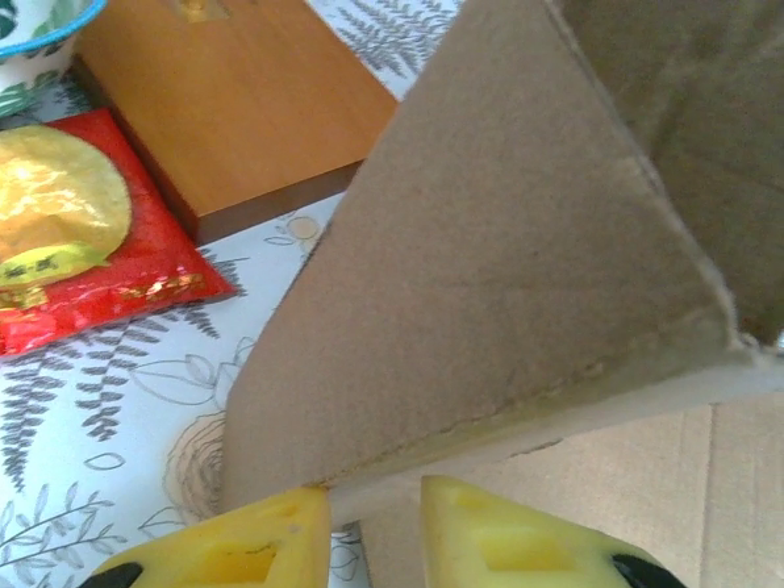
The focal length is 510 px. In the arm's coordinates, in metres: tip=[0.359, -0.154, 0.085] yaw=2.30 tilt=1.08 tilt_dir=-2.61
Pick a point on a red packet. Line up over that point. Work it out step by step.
Red packet: pixel (34, 250)
Going straight down, the gripper lands at: (298, 560)
Gap right in the image ≈ -0.088 m
Gap up in the image ≈ 0.076 m
Image right, in the arm's axes = (cos(yaw), sin(yaw)) = (cos(2.30), sin(2.30)) = (-0.666, 0.746)
Image up, in the arm's axes = (-sin(yaw), cos(yaw)) = (-0.746, -0.666)
Move = gap right × image right + gap up × image up = -0.088 × (-0.666, 0.746) + 0.076 × (-0.746, -0.666) = (0.002, -0.116) m
Target = tip + move = (0.359, -0.154) + (0.002, -0.116) = (0.361, -0.270) m
Length of the move = √(0.002² + (-0.116)²) = 0.116 m
Lined up to begin with (within 0.02 m)? 0.116 ≥ 0.02, so no
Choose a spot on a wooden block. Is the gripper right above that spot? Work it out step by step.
Wooden block: pixel (245, 105)
Going straight down, the gripper lands at: (298, 560)
Gap right in the image ≈ -0.038 m
Gap up in the image ≈ 0.160 m
Image right, in the arm's axes = (cos(yaw), sin(yaw)) = (cos(2.30), sin(2.30)) = (-0.666, 0.746)
Image up, in the arm's axes = (-sin(yaw), cos(yaw)) = (-0.746, -0.666)
Move = gap right × image right + gap up × image up = -0.038 × (-0.666, 0.746) + 0.160 × (-0.746, -0.666) = (-0.094, -0.135) m
Target = tip + move = (0.359, -0.154) + (-0.094, -0.135) = (0.265, -0.289) m
Length of the move = √((-0.094)² + (-0.135)²) = 0.165 m
Lined up (within 0.02 m)? 0.165 ≥ 0.02, so no
